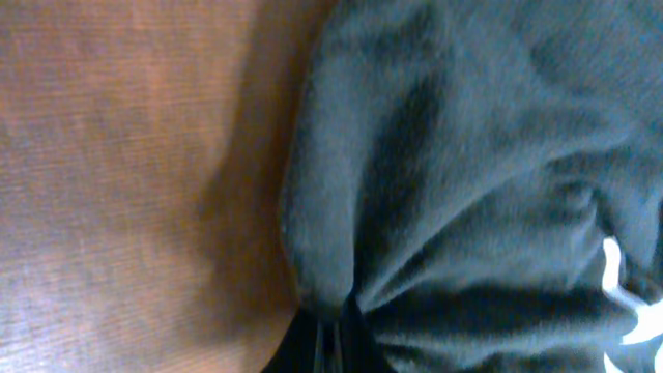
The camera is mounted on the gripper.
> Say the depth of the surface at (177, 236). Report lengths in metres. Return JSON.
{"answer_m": 0.08}
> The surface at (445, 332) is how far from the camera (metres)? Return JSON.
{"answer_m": 0.11}
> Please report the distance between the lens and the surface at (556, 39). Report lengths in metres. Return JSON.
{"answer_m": 0.12}
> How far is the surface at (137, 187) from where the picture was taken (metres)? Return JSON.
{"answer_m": 0.08}
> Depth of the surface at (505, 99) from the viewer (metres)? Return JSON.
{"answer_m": 0.11}
